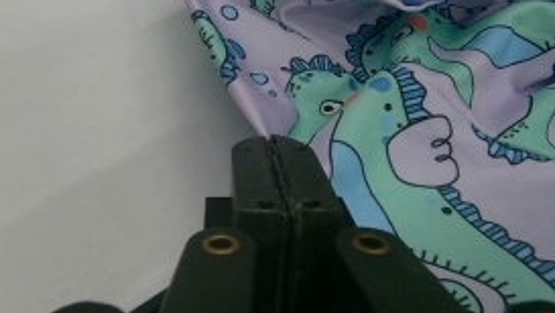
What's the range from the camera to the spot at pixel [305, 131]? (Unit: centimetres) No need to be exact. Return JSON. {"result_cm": 14}
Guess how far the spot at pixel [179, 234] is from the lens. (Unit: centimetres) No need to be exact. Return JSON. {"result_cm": 13}
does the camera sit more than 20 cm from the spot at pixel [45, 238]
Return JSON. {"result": false}
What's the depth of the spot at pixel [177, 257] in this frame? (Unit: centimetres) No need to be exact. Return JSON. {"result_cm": 12}
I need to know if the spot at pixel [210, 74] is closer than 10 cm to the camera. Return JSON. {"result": false}
